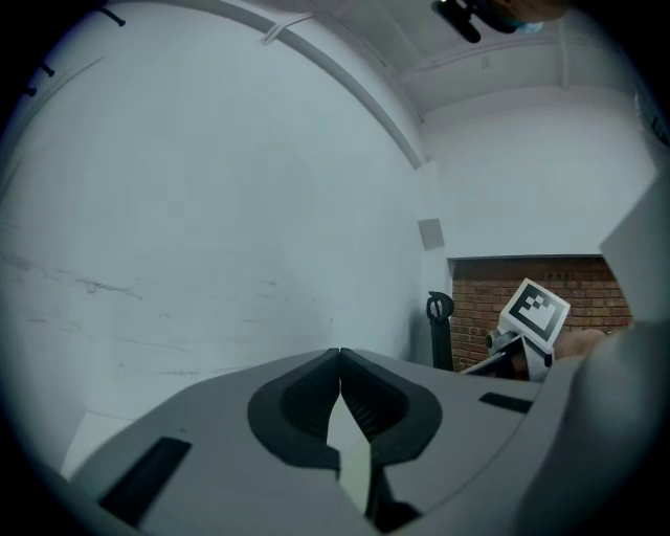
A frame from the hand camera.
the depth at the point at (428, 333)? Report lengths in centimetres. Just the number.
103.4
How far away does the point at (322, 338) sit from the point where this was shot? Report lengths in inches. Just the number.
17.9
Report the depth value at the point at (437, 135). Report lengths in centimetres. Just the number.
113.6
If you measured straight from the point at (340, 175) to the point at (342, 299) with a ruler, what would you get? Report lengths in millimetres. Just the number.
447
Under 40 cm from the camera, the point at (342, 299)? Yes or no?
no
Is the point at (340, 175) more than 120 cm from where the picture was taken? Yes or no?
no
